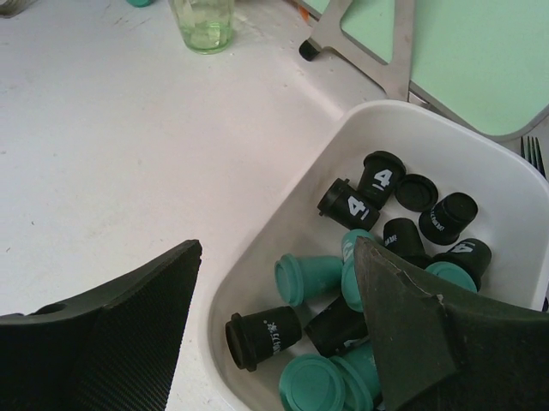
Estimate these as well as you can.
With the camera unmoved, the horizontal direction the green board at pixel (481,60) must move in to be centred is left.
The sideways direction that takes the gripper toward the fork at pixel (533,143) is right.
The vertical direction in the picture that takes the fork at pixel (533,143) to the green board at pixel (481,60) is up.
